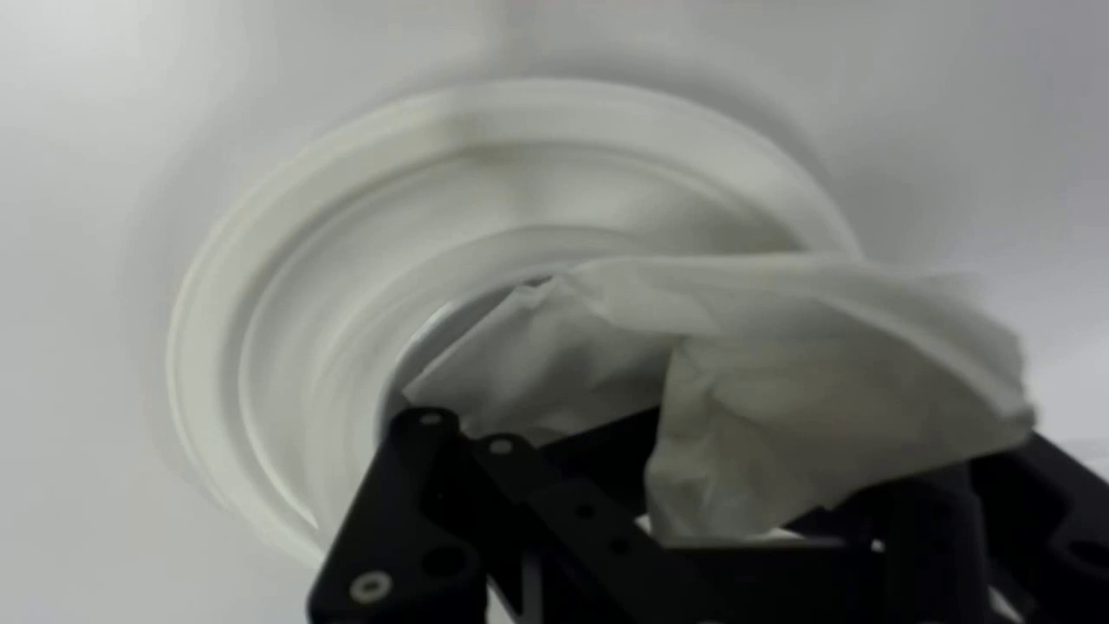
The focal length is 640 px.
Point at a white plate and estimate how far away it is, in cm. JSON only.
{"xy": [498, 180], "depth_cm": 12.7}
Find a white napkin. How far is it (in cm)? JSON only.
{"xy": [829, 375], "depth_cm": 12.5}
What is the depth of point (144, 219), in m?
0.12
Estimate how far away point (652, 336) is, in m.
0.14
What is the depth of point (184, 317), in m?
0.13
